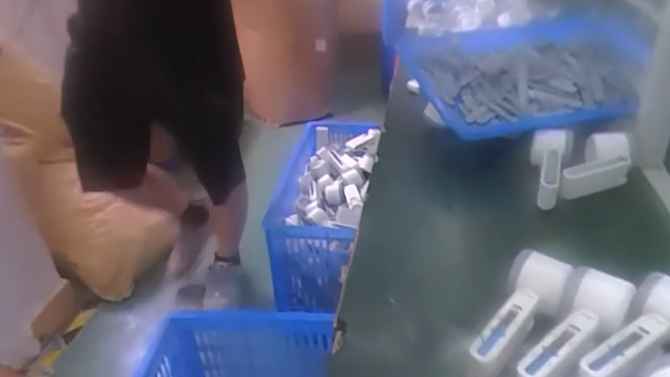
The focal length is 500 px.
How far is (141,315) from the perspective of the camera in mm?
1503

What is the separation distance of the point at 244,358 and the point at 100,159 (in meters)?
0.726

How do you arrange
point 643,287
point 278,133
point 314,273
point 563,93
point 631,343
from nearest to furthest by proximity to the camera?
point 631,343
point 643,287
point 563,93
point 314,273
point 278,133

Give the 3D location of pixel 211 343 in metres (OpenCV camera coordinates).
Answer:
(-0.250, 0.313, 1.015)

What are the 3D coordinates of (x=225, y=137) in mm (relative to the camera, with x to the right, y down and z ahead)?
(-263, -122, 1203)

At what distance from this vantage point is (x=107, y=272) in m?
1.604

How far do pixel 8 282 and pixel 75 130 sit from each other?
0.449 metres

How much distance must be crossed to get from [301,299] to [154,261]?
0.565 m

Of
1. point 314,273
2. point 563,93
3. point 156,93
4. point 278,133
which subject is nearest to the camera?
point 563,93

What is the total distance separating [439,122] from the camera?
81.9cm

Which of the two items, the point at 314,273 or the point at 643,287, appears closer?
the point at 643,287

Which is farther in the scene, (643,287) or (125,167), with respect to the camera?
(125,167)

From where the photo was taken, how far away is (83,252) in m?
1.580

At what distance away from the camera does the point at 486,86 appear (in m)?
0.809

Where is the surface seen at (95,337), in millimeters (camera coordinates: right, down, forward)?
(-687, 427, 1441)

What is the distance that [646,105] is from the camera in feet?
2.372

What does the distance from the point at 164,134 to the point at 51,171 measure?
0.451 metres

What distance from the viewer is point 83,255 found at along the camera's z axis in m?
1.584

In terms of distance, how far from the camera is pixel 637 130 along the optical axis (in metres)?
0.739

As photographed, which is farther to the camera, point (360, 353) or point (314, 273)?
point (314, 273)

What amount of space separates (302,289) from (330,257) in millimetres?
125

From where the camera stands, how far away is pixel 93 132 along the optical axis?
1327 mm

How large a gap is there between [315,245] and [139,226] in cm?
64.0
